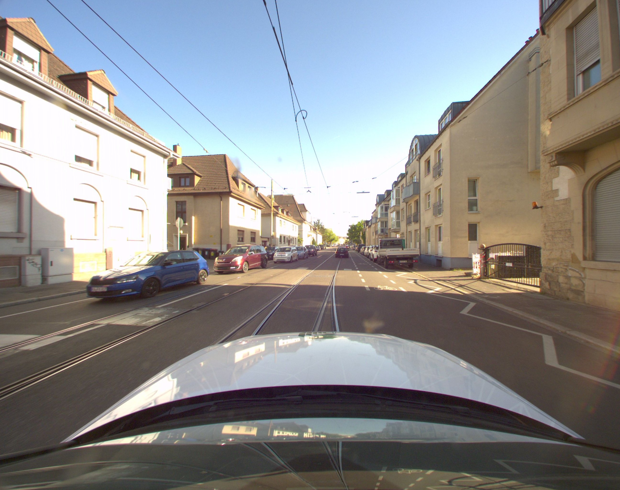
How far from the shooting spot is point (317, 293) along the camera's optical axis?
7.51 meters

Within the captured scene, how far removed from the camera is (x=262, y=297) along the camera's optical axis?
6.88 meters

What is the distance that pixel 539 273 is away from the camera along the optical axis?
7.57 meters

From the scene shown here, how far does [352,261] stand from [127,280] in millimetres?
18952

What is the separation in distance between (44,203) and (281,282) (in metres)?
9.84

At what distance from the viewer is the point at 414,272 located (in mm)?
14117

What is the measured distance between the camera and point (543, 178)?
747cm

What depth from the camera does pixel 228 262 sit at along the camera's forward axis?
1285 cm

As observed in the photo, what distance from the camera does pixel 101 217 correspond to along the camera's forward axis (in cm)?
1140

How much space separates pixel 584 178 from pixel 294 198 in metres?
68.2

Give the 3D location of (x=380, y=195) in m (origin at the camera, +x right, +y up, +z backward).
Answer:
(13.24, 9.56, -46.52)

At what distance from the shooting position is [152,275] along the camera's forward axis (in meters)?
7.07

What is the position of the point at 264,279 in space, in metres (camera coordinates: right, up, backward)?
(-2.21, -1.58, -10.23)

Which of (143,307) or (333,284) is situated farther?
(333,284)

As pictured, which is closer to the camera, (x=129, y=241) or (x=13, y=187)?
(x=13, y=187)

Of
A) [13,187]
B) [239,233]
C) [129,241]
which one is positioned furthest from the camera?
[239,233]

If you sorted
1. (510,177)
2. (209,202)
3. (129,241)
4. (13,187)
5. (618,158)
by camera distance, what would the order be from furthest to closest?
1. (209,202)
2. (510,177)
3. (129,241)
4. (13,187)
5. (618,158)

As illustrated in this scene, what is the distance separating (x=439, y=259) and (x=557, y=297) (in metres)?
9.61

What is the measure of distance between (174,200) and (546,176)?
28.0 m

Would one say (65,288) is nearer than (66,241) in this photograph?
Yes

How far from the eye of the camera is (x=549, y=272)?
725 cm

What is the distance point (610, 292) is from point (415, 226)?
1651 centimetres

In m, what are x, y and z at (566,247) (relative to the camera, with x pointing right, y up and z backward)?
(7.32, -0.10, -6.74)
